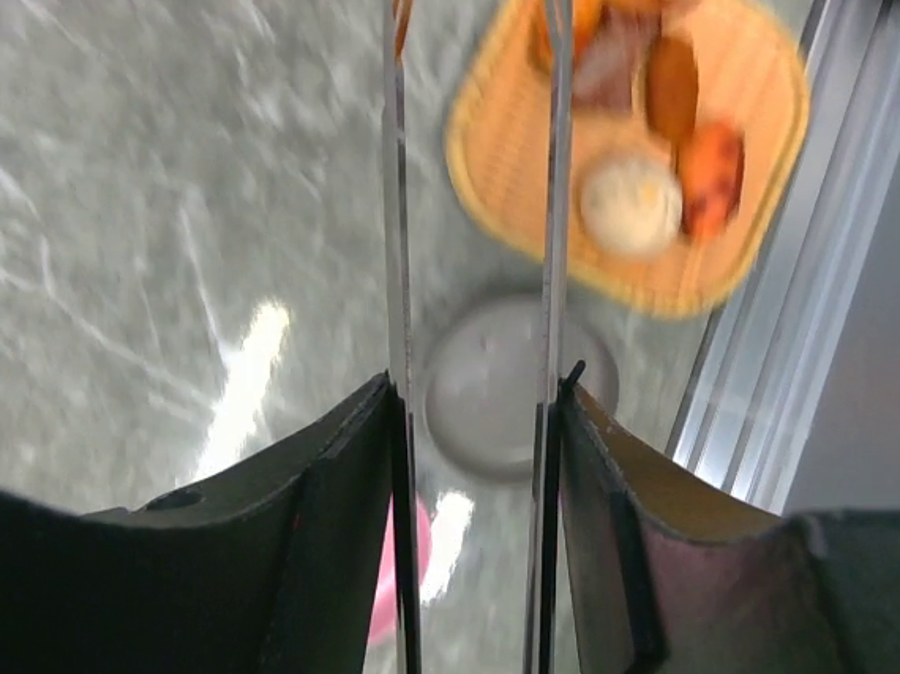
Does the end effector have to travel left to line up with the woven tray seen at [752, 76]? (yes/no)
no
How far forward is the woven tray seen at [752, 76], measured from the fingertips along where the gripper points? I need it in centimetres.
about 27.8cm
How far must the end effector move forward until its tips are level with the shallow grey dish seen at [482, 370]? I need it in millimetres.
about 126mm
